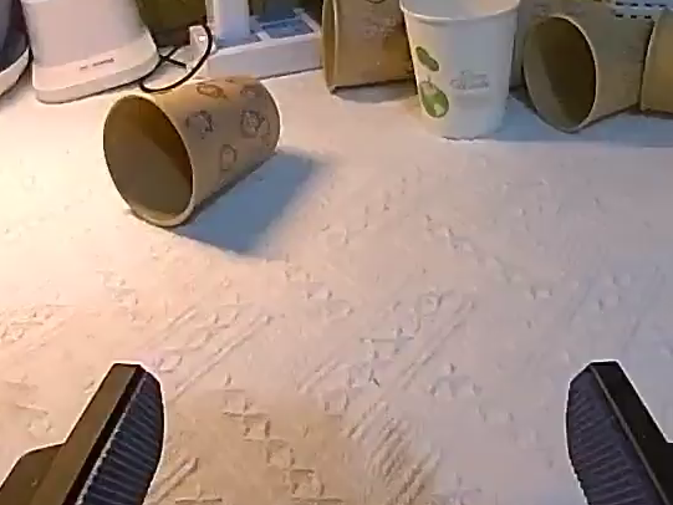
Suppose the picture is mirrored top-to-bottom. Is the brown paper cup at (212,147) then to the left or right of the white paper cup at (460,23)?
Left.
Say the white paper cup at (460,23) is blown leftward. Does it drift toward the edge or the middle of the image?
The middle.
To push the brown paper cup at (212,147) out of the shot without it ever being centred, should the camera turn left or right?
Right.
